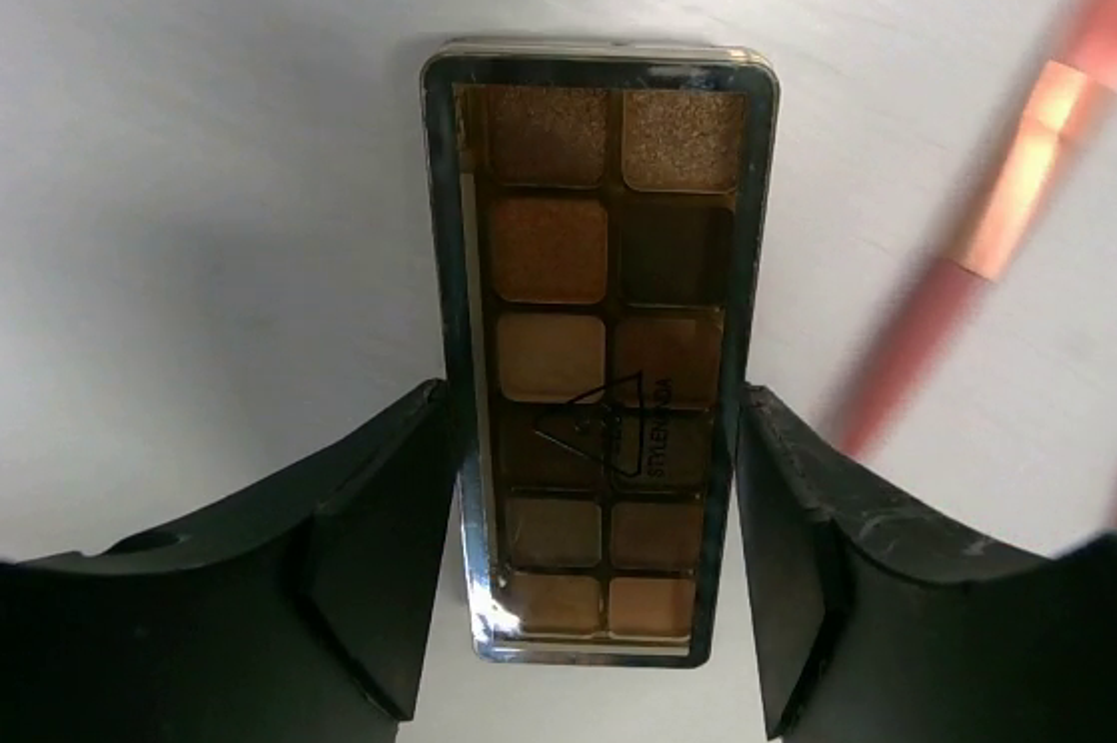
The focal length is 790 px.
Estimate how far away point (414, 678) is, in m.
0.117
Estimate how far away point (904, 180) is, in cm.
15.0
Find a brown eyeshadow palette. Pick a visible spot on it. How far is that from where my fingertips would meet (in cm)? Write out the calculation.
Where the fingertips would meet: at (596, 399), depth ≈ 14.9 cm
Brown eyeshadow palette: at (596, 344), depth ≈ 13.9 cm
Forward = object depth - fingertip depth = 13.9 - 14.9 = -1.0 cm
Right of the fingertips ≈ 0.0 cm
Down from the fingertips ≈ -1.1 cm
Total distance = √(forward² + right² + down²) = √((-1.0)² + 0.0² + (-1.1)²) = 1.5 cm
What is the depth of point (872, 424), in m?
0.175
